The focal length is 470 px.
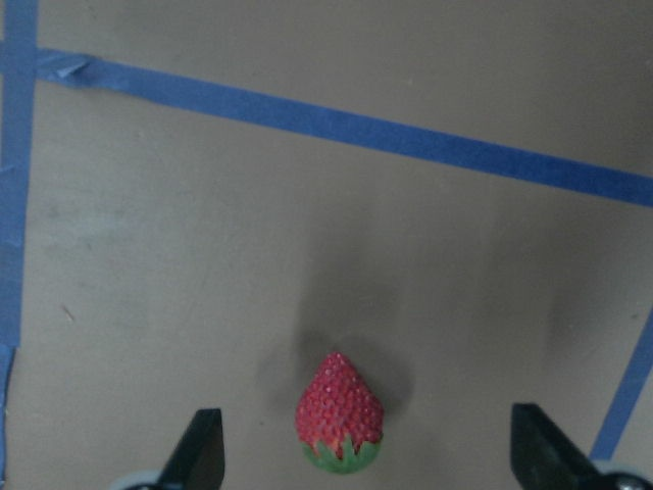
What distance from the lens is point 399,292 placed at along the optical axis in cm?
17.2

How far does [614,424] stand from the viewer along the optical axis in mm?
188

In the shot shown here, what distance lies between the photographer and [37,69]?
150 mm

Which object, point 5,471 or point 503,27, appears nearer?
point 503,27

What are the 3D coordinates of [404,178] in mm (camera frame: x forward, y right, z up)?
(162, 26, 23)

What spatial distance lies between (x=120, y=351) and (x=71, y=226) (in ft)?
0.161

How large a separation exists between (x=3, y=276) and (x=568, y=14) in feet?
0.688

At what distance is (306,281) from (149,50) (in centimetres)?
9.1

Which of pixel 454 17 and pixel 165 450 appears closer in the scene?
pixel 454 17

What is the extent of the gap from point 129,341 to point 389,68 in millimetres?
133

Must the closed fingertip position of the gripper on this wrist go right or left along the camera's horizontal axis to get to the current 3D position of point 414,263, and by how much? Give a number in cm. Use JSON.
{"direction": "right", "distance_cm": 1.9}

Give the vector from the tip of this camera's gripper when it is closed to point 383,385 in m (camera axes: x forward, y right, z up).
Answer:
(0.022, 0.009, 0.005)

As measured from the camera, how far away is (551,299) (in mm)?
175

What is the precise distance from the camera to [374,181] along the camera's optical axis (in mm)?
162

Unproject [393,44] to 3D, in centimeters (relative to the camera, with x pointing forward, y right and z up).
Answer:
(15.1, 2.1, 6.5)

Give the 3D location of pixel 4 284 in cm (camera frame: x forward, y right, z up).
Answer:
(16.8, -11.5, -1.3)

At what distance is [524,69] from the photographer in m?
0.154

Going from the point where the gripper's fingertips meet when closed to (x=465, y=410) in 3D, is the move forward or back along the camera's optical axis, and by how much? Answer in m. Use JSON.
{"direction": "forward", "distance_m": 0.025}

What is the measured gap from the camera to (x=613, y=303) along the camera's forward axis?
17.5 cm

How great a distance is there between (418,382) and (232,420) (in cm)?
7.4

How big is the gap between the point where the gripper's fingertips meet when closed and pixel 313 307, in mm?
42

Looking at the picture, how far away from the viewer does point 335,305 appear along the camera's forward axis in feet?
0.568

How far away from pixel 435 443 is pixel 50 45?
0.197 metres

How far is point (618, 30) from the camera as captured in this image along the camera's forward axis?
0.151 metres

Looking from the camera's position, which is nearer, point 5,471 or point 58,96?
point 58,96
